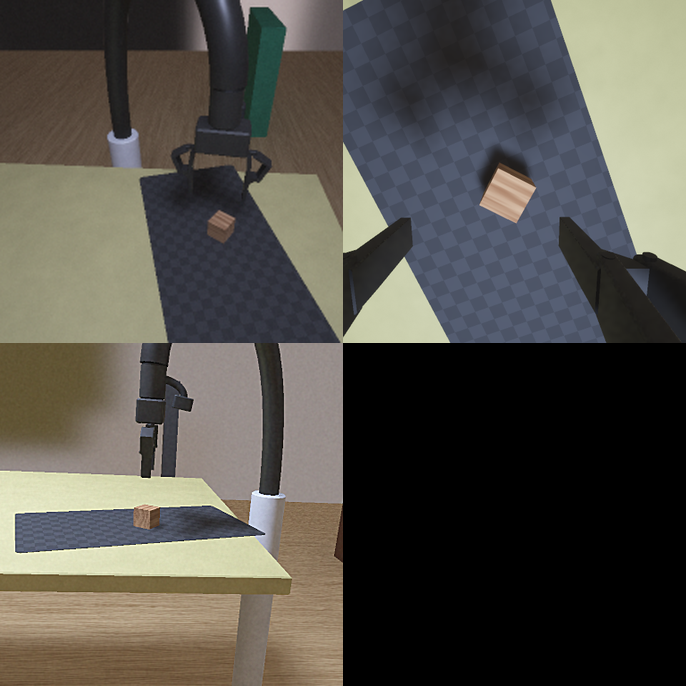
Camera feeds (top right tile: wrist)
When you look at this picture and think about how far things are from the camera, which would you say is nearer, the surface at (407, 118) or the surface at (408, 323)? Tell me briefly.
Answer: The closer one is the surface at (407, 118).
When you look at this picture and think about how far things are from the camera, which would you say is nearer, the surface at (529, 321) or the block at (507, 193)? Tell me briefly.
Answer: The closer one is the block at (507, 193).
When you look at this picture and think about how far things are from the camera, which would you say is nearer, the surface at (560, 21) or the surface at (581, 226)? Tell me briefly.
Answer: The closer one is the surface at (560, 21).
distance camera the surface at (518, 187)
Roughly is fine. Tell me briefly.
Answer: That's 191 mm.
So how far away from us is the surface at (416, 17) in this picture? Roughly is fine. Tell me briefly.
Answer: Around 196 mm.
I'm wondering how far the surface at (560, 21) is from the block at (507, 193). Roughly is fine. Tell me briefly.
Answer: Roughly 166 mm in a straight line.
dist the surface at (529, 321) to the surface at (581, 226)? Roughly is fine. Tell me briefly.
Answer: About 131 mm.
